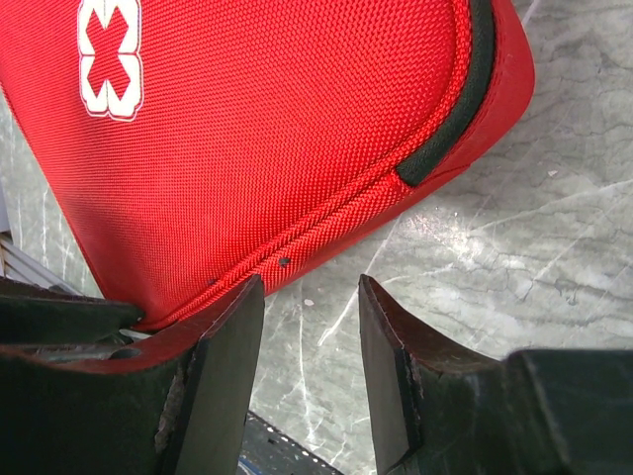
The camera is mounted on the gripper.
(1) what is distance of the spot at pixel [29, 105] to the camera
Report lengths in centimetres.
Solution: 21.3 centimetres
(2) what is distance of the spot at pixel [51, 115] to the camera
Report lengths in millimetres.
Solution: 205 millimetres
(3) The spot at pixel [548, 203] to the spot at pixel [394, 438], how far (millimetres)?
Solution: 148 millimetres
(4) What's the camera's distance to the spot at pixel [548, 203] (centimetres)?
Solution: 17.8 centimetres
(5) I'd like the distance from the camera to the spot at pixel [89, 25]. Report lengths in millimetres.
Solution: 168 millimetres
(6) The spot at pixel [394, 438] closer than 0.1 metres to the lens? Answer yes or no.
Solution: yes
